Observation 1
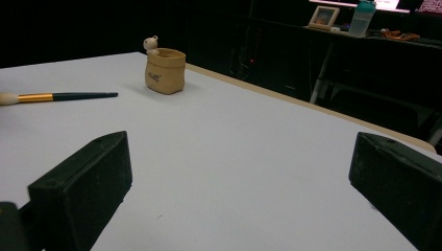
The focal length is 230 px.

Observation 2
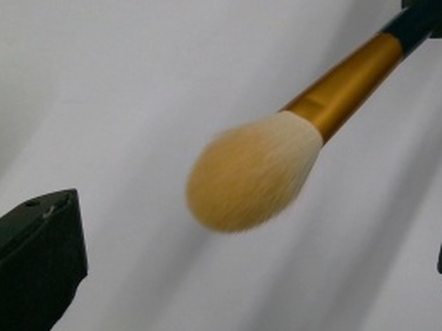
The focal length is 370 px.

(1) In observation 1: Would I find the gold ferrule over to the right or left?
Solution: left
